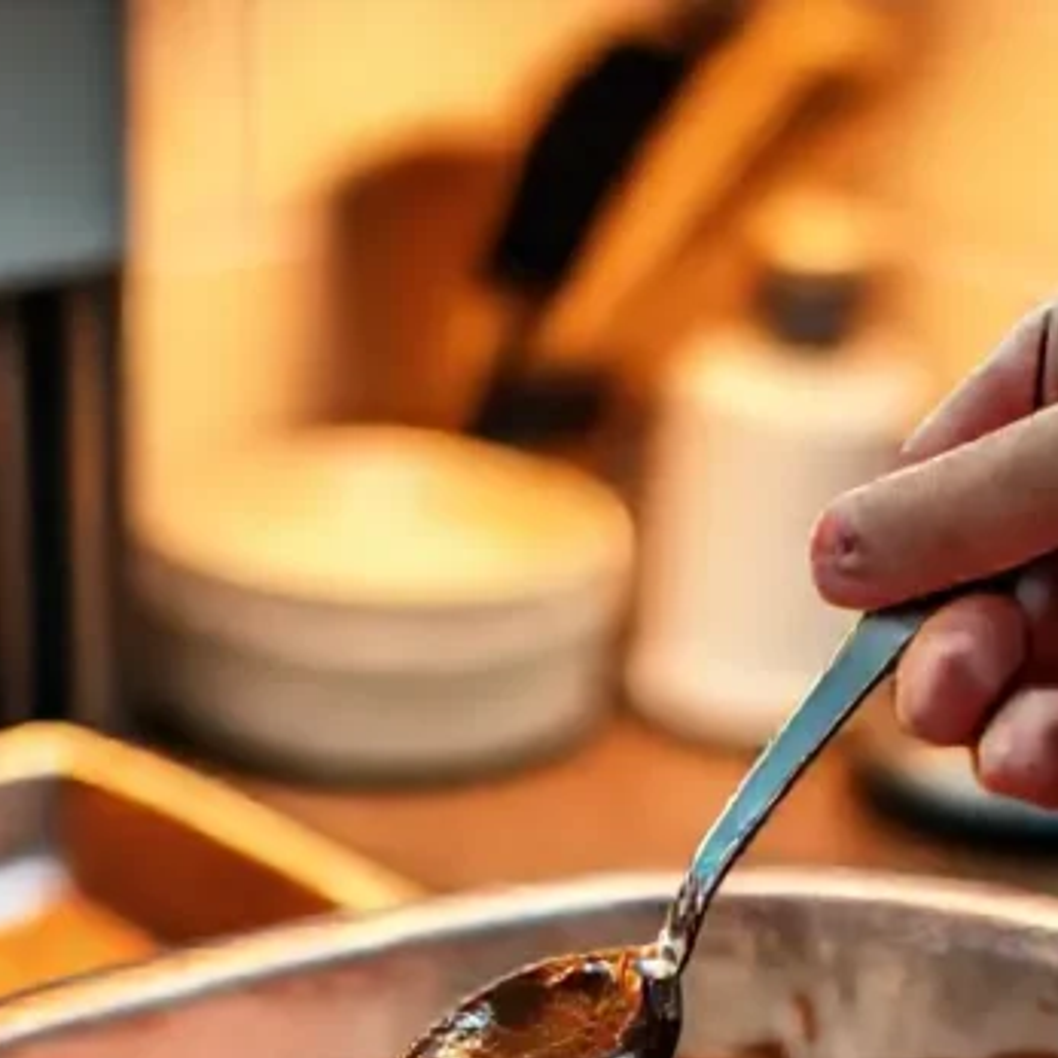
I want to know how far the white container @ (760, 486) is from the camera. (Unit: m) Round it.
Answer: 1.33 meters
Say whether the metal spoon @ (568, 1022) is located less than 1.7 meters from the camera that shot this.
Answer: Yes
